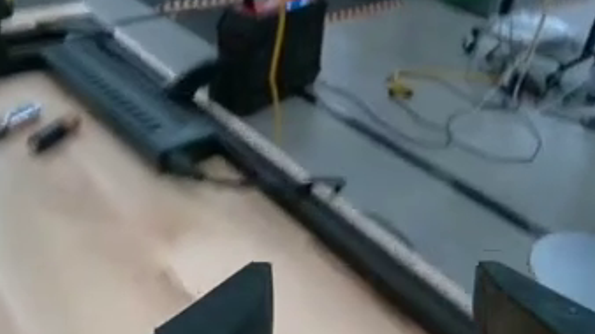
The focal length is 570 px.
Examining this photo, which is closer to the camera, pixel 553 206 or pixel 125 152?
pixel 125 152

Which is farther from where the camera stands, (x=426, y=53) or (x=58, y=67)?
(x=426, y=53)

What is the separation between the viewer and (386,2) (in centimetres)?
361.5

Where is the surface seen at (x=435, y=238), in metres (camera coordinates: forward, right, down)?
(1.751, 0.430, 0.222)

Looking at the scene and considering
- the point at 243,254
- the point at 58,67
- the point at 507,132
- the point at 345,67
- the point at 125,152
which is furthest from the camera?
the point at 345,67

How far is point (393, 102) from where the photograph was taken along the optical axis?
249.4 centimetres

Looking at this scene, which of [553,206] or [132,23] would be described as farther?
[132,23]

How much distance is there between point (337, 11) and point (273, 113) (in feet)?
4.392

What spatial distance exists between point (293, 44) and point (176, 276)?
1.976 metres

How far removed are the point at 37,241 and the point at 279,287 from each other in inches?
6.18

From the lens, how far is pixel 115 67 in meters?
0.540

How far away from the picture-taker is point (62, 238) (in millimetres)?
371

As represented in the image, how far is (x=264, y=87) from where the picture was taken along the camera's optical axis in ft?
7.214

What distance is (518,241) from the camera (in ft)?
5.791

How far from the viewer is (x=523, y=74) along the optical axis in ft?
8.714

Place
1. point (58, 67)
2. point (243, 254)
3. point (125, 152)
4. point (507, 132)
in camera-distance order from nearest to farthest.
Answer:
point (243, 254), point (125, 152), point (58, 67), point (507, 132)

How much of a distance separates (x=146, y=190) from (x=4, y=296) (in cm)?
12.3

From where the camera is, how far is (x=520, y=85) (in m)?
2.641

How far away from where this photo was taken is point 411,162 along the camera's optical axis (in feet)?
6.908

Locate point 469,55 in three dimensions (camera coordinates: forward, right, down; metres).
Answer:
(3.026, 0.914, -0.590)

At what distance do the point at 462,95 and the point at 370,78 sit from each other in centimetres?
42.9

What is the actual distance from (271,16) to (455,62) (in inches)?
50.72

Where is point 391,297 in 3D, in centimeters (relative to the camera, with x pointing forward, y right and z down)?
(33.9, 5.7, 7.9)
